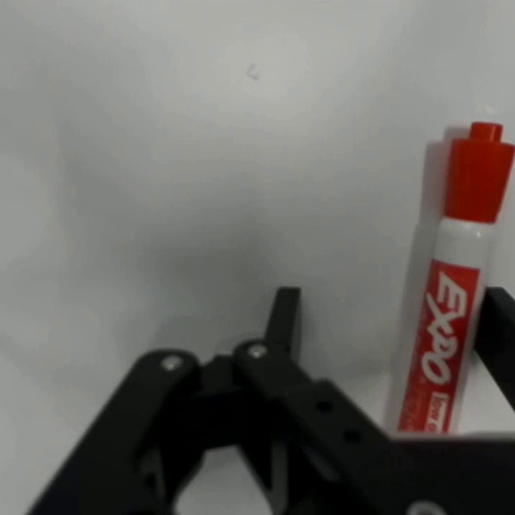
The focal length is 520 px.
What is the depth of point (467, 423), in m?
0.183
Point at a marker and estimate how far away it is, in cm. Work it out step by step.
Location: (479, 154)
Opposite edges: (428, 275), (484, 287)
Apparent size = sqrt((484 - 428)^2 + (287 - 275)^2) = 57 px
Real size: about 1.7 cm
Distance from the camera = focal length * real size / apparent size = 520 * 1.7 / 57 = 15.5 cm
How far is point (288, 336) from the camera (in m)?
0.134
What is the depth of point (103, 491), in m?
0.082
